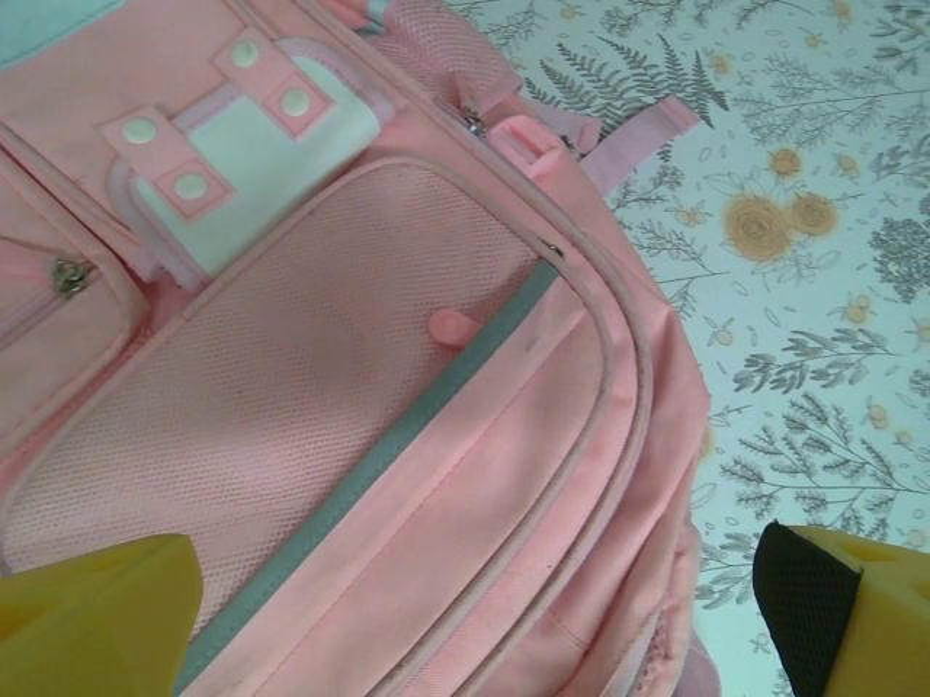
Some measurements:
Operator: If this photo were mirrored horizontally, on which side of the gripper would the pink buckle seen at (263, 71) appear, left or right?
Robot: right
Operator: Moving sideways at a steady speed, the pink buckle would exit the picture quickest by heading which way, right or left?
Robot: left
